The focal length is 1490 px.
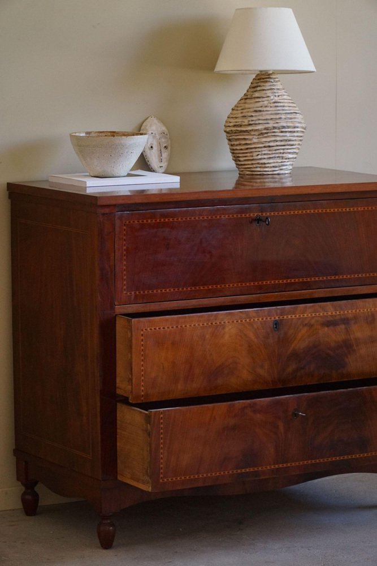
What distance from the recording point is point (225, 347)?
3.41 m

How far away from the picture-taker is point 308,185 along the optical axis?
11.7 feet

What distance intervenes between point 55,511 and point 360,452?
0.89 m

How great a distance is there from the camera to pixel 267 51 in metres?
3.88

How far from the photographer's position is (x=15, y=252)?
152 inches

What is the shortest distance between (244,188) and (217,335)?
35 centimetres

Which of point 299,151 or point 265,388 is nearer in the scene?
point 265,388

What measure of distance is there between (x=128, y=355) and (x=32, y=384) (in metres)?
0.59

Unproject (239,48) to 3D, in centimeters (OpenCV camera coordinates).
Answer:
(13, -61, 392)

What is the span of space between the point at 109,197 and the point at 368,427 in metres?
0.90

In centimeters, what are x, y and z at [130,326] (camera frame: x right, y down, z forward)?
(-13, 10, 327)

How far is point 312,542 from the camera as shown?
3.65m

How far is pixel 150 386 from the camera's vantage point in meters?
3.32

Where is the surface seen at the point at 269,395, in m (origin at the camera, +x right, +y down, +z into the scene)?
(0.20, 0.27, 3.59)

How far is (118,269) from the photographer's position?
3.33 metres

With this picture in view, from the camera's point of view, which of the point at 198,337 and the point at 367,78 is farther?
the point at 367,78

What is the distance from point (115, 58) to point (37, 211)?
23.6 inches

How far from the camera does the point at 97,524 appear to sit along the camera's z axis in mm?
3679

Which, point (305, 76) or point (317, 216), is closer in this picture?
point (317, 216)

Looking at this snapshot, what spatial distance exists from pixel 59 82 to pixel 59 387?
0.84 m

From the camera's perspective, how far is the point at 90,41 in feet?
13.1
